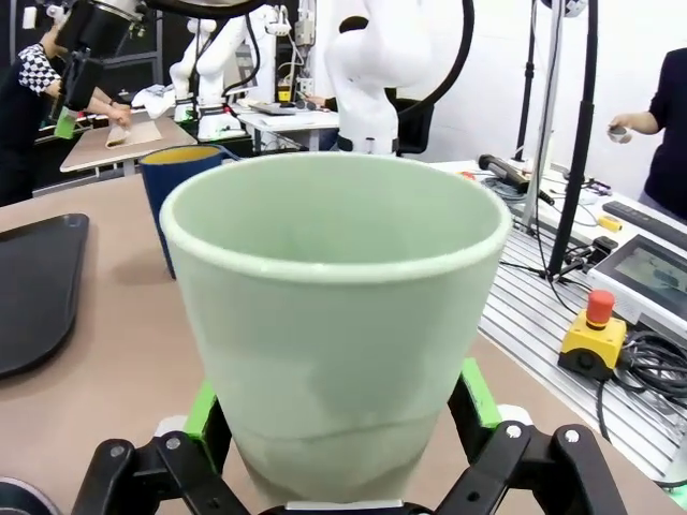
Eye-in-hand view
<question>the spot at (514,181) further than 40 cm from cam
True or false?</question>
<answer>True</answer>
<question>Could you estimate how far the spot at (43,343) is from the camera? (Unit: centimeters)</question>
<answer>About 25.0 cm</answer>
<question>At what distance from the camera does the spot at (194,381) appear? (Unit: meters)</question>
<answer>About 0.244 m</answer>
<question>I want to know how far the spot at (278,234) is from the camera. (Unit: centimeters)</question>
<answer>About 12.4 cm</answer>
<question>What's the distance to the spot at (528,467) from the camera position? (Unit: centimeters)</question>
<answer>About 8.7 cm</answer>
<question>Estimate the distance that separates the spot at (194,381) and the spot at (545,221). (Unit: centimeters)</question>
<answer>About 79.4 cm</answer>
